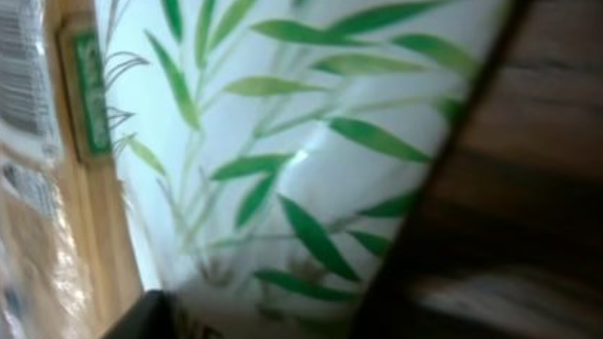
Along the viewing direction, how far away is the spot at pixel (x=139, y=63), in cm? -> About 7.6 cm
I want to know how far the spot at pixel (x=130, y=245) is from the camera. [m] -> About 0.100 m
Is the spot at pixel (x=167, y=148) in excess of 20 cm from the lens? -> No
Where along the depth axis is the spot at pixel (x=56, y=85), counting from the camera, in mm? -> About 84 mm
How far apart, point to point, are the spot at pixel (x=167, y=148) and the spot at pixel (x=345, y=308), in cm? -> About 4.0 cm
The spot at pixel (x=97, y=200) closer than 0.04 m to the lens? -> No
